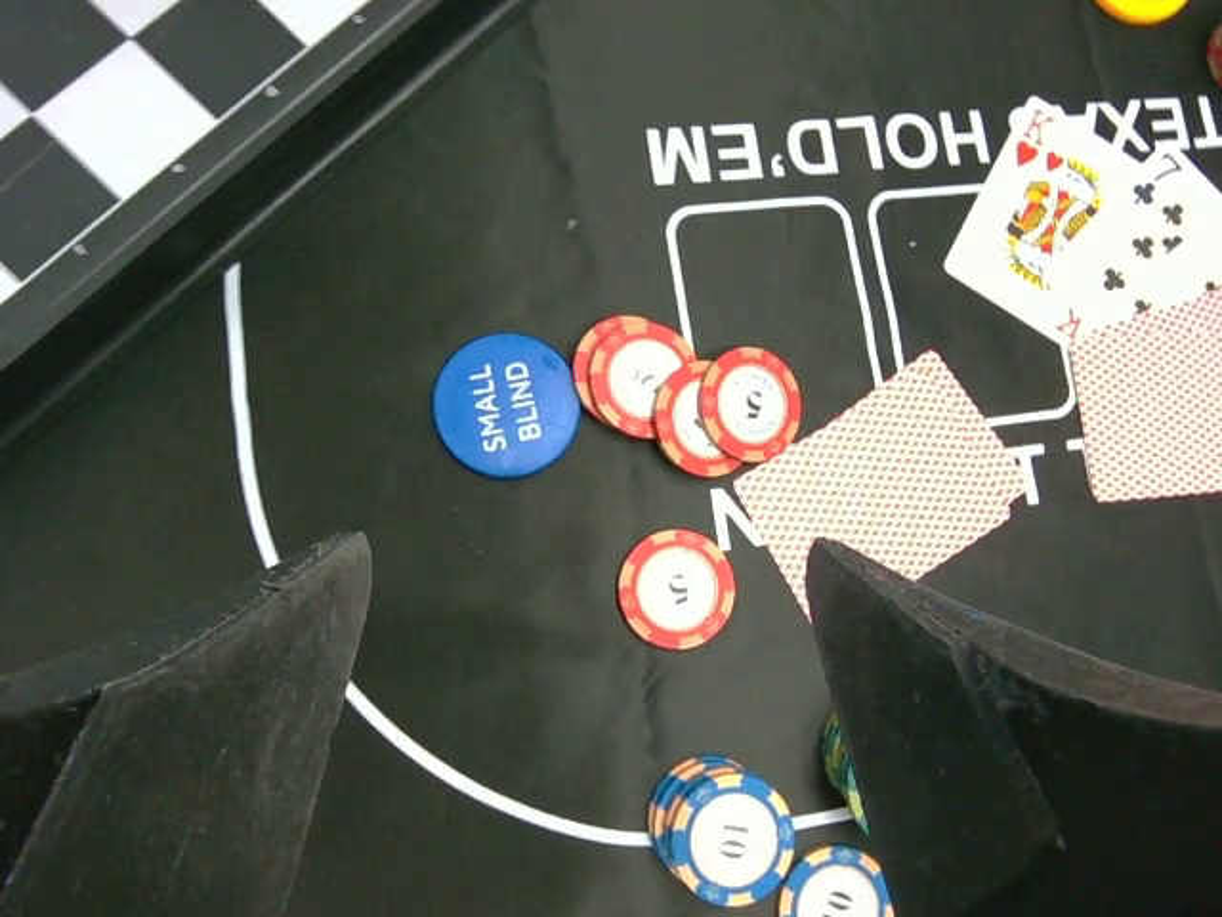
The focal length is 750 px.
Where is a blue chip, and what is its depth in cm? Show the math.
Position in the image: (506, 409)
Edge pixels: (434, 405), (579, 405)
Size in pixels = 579 − 434 = 145 px
True size ≈ 4.8 cm
Depth = focal length × true size / size in pixels = 750 × 4.8 / 145 = 24.8 cm
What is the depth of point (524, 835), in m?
0.24
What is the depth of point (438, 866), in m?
0.23
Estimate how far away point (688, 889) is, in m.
0.24
